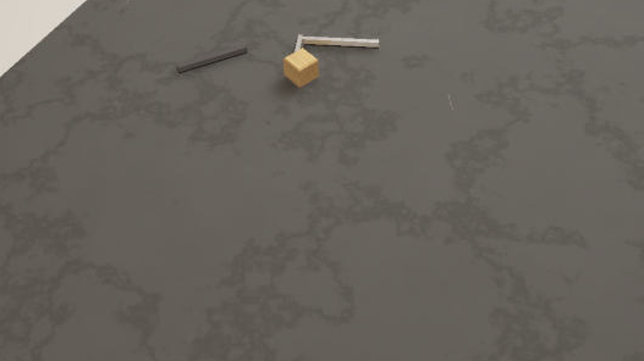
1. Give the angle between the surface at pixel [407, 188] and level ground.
0 degrees
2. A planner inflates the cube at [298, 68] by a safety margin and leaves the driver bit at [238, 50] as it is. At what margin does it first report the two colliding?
0.053 meters
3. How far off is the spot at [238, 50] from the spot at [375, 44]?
0.141 meters
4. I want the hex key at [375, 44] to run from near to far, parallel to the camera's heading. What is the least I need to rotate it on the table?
82 degrees
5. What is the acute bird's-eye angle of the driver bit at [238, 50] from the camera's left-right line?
23 degrees
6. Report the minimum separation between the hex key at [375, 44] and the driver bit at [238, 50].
0.047 meters
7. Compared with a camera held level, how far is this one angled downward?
50 degrees
